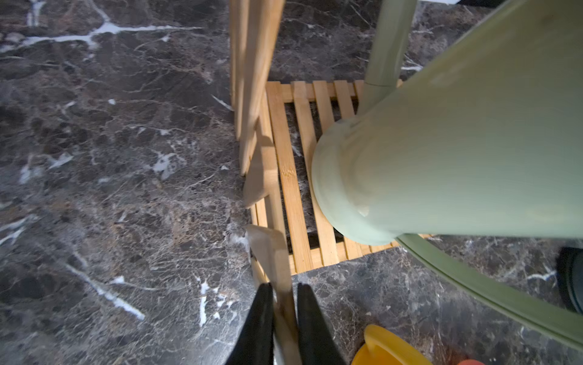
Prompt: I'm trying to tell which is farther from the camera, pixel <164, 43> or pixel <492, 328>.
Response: pixel <492, 328>

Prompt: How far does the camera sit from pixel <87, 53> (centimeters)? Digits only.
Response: 22.5

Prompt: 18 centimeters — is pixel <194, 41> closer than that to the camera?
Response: no

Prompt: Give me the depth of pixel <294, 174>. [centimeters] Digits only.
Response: 23.7

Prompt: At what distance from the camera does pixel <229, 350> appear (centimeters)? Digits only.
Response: 20.9

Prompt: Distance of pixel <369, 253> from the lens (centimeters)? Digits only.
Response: 24.7

